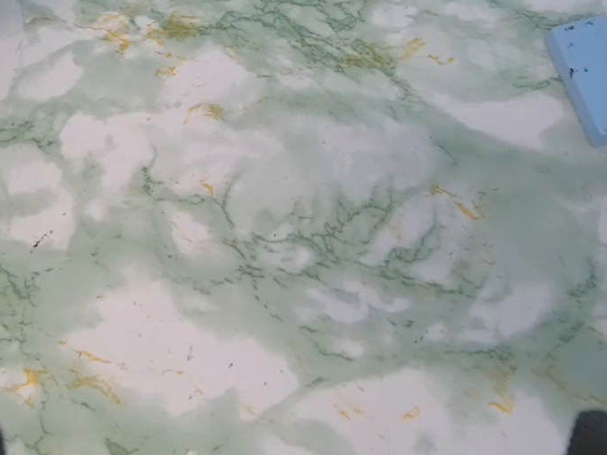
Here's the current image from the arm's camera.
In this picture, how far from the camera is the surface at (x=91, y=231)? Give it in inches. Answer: 12.2 in.
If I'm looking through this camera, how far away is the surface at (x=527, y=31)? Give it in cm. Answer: 32.5 cm.
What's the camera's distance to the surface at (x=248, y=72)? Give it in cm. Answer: 32.9 cm.
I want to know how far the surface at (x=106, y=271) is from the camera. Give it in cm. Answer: 30.4 cm.
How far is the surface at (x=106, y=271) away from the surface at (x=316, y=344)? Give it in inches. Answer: 4.3 in.
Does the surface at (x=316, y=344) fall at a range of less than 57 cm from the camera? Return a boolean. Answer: True
